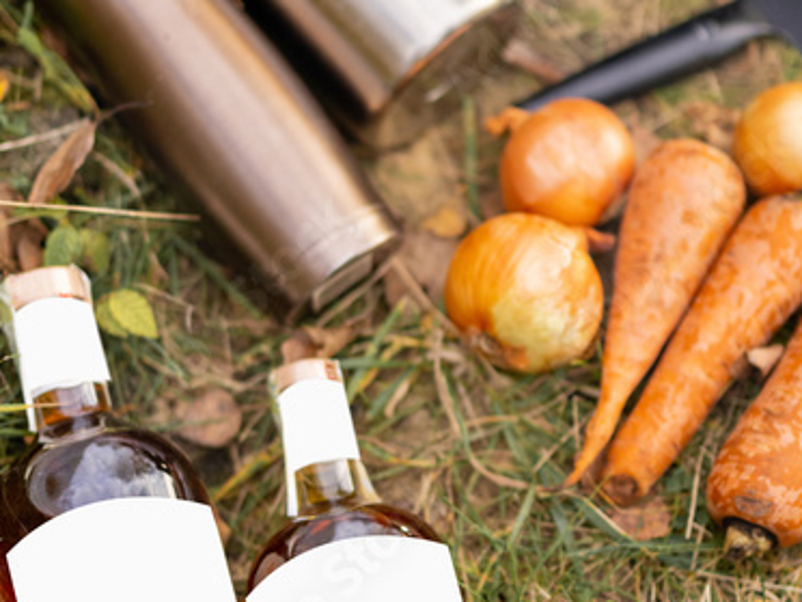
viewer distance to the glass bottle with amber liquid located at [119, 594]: 59.2cm
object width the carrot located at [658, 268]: 3.8cm
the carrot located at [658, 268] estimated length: 15.7cm
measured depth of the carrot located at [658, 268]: 75.1cm
